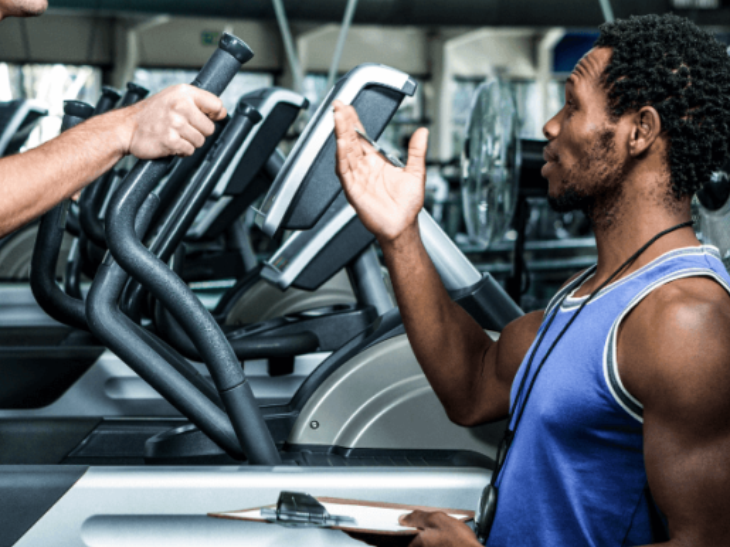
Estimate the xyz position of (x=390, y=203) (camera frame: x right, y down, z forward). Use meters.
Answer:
(0.03, -0.07, 1.35)

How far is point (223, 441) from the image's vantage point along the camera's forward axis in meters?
1.46

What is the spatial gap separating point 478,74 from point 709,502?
16.4m

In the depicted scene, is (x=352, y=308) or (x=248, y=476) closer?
(x=248, y=476)

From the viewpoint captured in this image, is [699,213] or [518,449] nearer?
[518,449]

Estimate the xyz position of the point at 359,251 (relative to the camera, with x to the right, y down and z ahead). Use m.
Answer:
(-0.01, -0.03, 1.75)

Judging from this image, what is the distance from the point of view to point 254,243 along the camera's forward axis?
611 centimetres

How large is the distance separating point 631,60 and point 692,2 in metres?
10.7

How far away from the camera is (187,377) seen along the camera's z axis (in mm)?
1507

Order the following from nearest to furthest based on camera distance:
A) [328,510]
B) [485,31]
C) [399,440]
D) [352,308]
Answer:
1. [328,510]
2. [399,440]
3. [352,308]
4. [485,31]

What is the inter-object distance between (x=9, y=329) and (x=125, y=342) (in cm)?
163

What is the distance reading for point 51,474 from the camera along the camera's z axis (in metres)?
1.26

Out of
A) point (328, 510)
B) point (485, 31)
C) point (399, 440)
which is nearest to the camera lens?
point (328, 510)

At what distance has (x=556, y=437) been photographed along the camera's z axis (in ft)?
3.67

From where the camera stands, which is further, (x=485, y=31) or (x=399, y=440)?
(x=485, y=31)

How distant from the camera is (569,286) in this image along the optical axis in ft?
4.26

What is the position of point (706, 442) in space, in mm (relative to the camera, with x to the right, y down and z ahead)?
(267, 133, 1045)

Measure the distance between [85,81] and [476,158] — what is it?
12.1 meters

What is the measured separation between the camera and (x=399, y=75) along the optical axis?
153cm

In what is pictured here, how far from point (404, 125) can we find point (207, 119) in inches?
557

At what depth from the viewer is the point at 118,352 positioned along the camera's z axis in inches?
56.2

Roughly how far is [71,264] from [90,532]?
1.88 meters

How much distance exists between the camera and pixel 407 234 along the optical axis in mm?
1357
